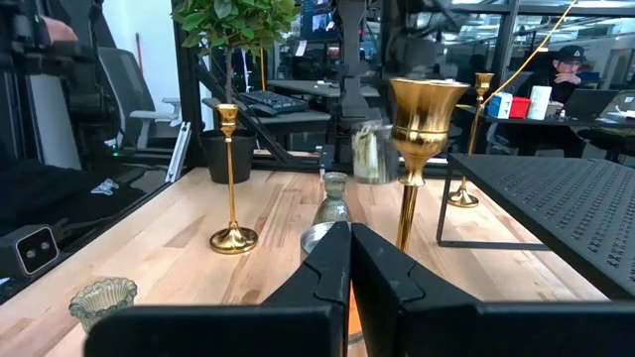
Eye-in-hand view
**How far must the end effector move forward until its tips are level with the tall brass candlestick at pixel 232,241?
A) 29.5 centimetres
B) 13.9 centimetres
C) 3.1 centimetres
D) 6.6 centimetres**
A) 29.5 centimetres

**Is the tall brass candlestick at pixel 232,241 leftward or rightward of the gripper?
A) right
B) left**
B) left

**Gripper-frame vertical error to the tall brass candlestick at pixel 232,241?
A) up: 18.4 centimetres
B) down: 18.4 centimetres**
B) down: 18.4 centimetres

